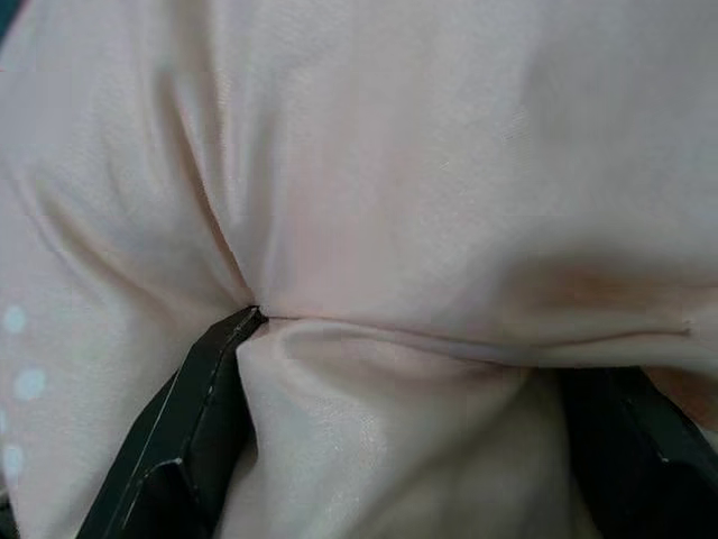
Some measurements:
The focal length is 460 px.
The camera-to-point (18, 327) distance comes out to 9.9 cm.
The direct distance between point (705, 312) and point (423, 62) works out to 5.5 cm.
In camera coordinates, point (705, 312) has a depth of 6.5 cm.
